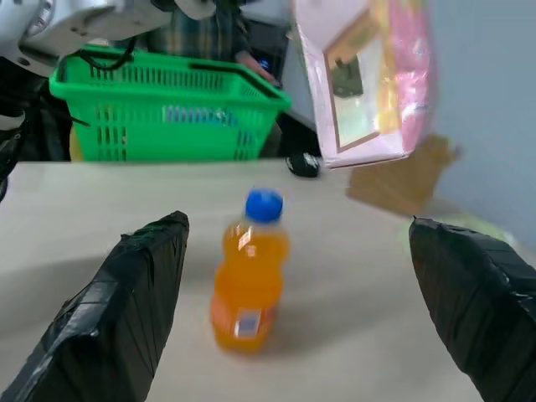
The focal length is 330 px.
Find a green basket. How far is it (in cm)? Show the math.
Pixel: (131, 129)
Edge pixels: (69, 106), (289, 106)
Size in pixels = 289 − 69 = 220 px
Actual size ≈ 38.2 cm
Distance = focal length × actual size ÷ size in pixels = 330 × 38.2 ÷ 220 = 57.3 cm
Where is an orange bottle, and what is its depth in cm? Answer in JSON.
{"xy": [248, 286], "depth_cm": 25.8}
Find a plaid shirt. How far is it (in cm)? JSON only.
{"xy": [213, 38], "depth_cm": 93.0}
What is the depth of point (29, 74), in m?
0.247
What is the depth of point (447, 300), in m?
0.079
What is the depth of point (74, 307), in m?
0.059
